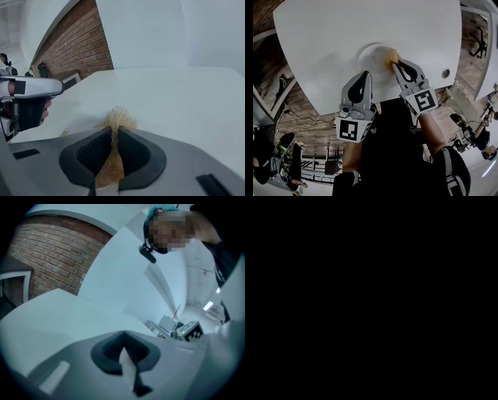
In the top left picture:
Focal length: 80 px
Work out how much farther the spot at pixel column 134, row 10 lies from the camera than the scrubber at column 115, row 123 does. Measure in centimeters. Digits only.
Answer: 13.4
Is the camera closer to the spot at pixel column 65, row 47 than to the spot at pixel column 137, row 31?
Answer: nope
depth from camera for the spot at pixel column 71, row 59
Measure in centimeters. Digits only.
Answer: 92.3
